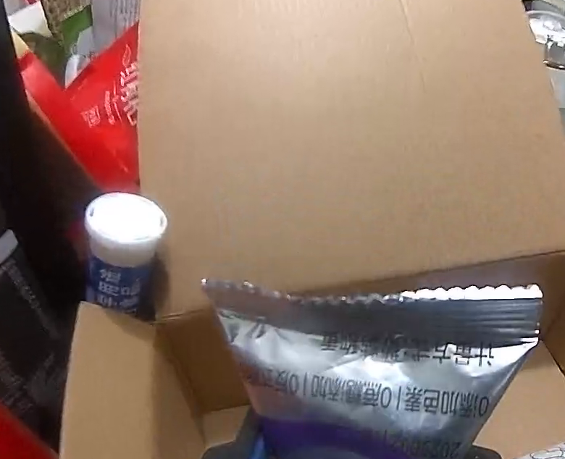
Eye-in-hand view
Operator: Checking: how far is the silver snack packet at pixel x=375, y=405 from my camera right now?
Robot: 79 mm
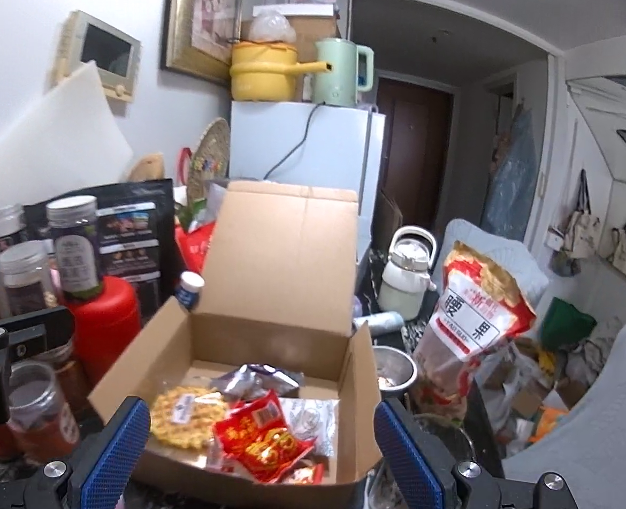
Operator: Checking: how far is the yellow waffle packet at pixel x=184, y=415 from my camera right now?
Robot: 291 mm
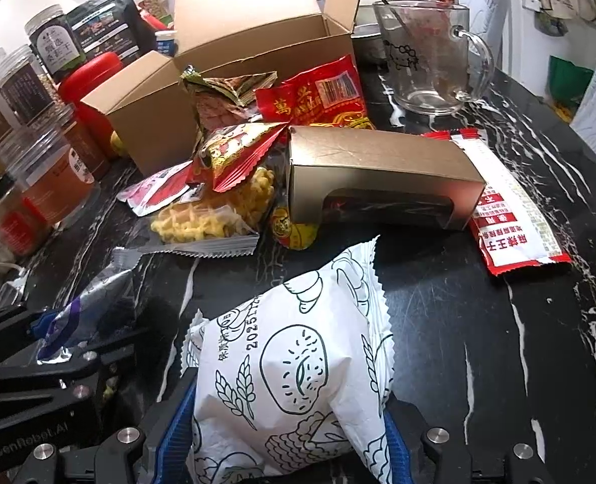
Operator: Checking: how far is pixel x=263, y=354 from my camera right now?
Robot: 84 mm
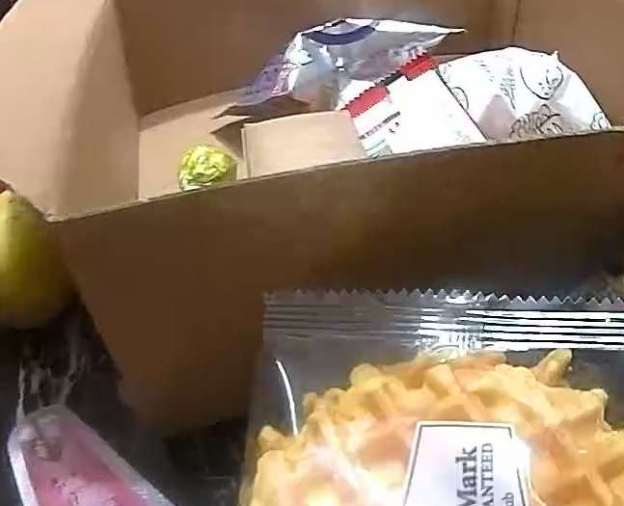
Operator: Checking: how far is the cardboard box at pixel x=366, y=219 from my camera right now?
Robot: 139 mm
